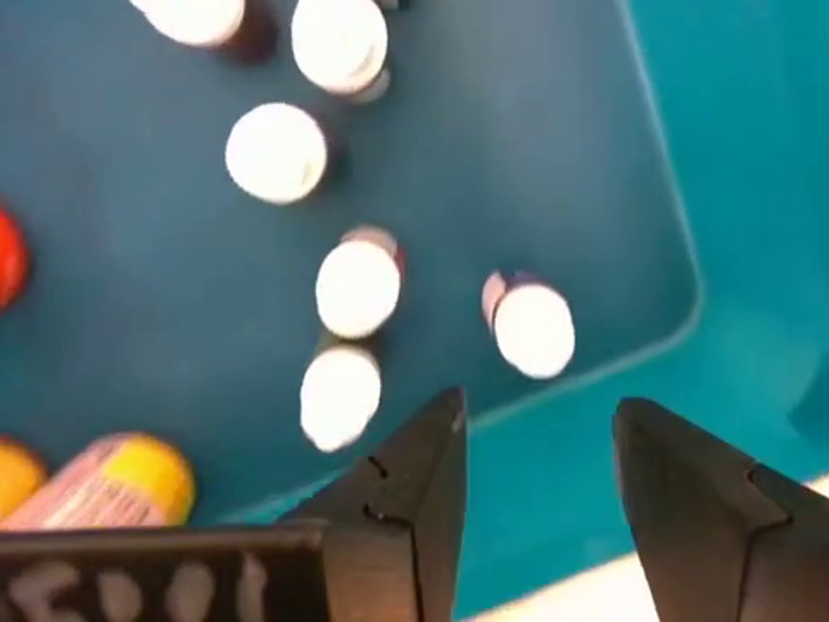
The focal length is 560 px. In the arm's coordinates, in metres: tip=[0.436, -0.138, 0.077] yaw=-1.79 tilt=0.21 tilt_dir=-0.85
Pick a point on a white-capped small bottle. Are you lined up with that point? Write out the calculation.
White-capped small bottle: at (532, 325)
Where the gripper would land: (532, 387)
Gap right in the picture ~ 0.000 m
Gap up in the picture ~ 0.013 m
Picture right, in the arm's axes = (cos(yaw), sin(yaw)) = (cos(-1.79), sin(-1.79)) = (-0.217, -0.976)
Picture up, in the arm's axes = (-sin(yaw), cos(yaw)) = (0.976, -0.217)
Move = gap right * picture right + gap up * picture up = 0.000 * (-0.217, -0.976) + 0.013 * (0.976, -0.217) = (0.013, -0.003) m
New position = tip + move = (0.436, -0.138) + (0.013, -0.003) = (0.449, -0.141) m
Distance to move = sqrt(0.013**2 + (-0.003)**2) = 0.013 m
Lined up (within 0.02 m)? 0.013 < 0.02, so yes
